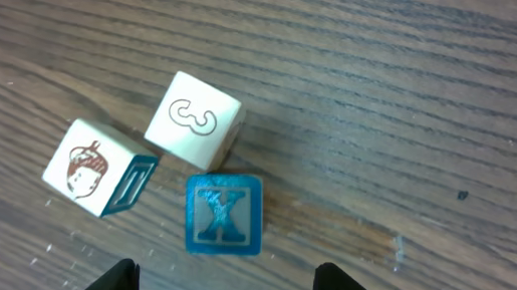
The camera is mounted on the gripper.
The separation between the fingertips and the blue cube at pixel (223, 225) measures 3.2 centimetres.
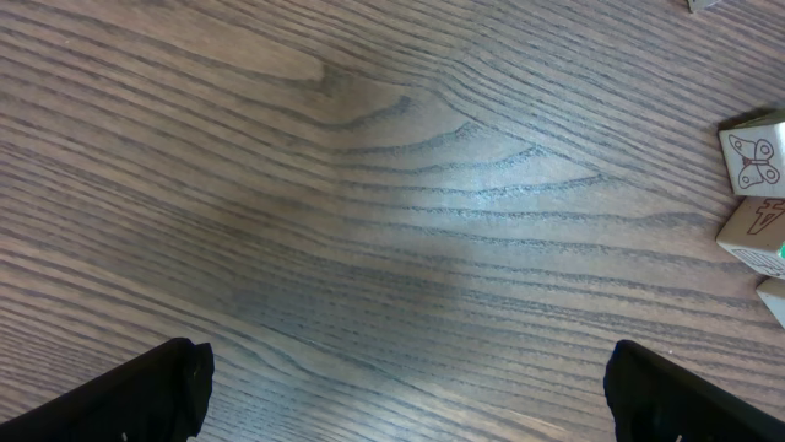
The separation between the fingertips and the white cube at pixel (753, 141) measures 17.6 centimetres.
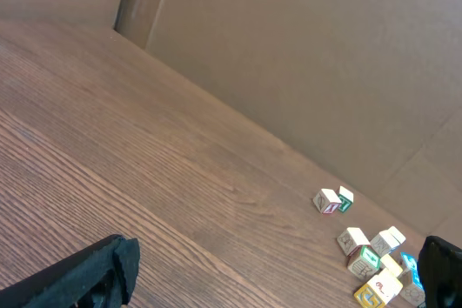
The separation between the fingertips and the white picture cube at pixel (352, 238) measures 35.3 centimetres.
